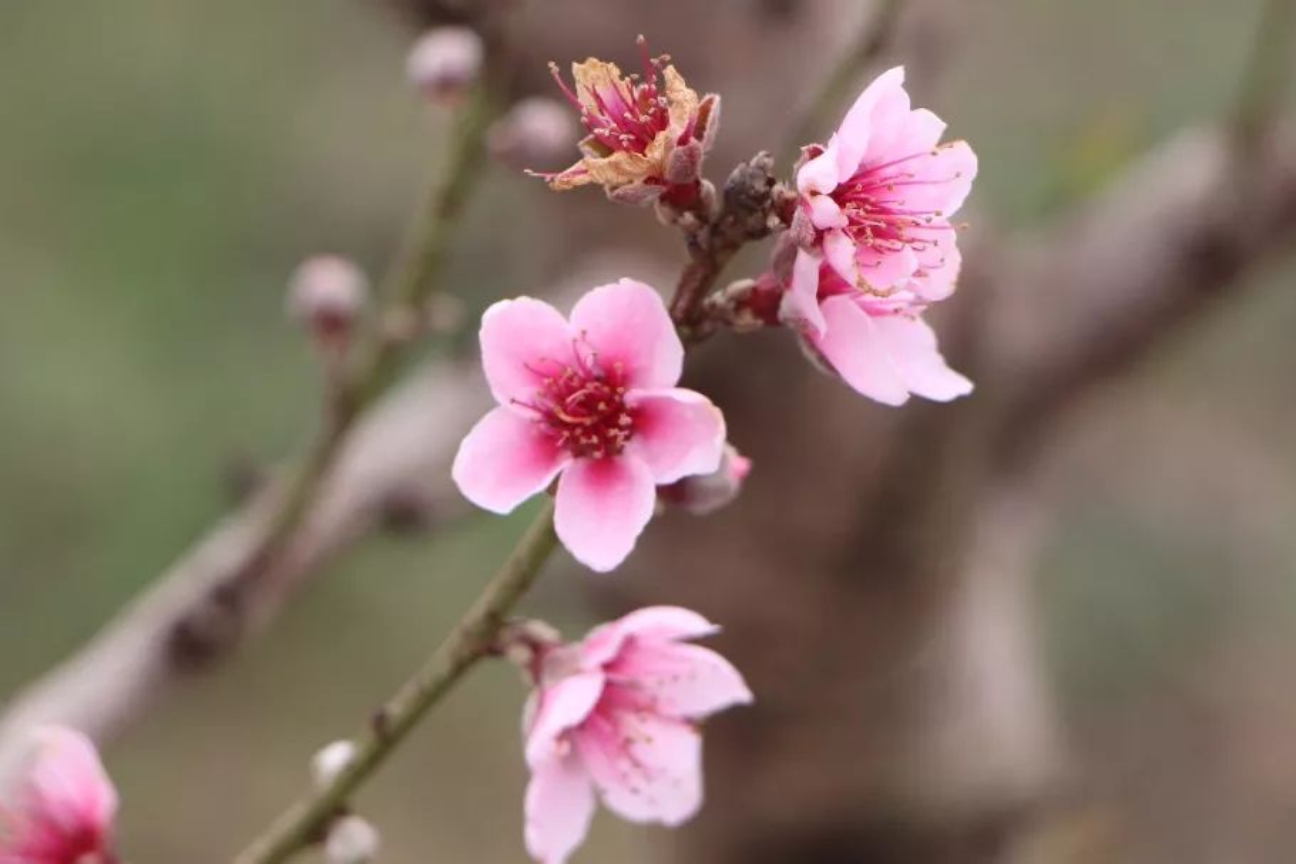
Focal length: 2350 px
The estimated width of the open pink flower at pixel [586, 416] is 3.4cm.
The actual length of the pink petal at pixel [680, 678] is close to 1.9cm.
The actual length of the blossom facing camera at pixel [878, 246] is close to 4.0cm.
